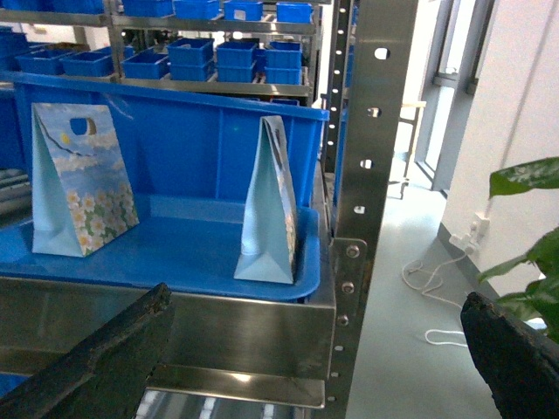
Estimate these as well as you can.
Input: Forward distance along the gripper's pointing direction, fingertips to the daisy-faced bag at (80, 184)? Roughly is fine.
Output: 10 inches
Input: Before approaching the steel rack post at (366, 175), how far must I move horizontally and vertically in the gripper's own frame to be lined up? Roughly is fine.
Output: right: 3 inches and down: 3 inches
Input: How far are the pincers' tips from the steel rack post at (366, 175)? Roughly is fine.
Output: 11 inches
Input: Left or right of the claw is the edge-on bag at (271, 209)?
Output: left
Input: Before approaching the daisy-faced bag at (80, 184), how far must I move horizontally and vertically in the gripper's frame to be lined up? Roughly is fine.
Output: left: 9 inches and down: 3 inches
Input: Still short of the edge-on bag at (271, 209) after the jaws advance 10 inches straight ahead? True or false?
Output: false
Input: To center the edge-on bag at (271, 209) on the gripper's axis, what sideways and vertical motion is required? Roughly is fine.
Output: left: 1 inch and down: 3 inches
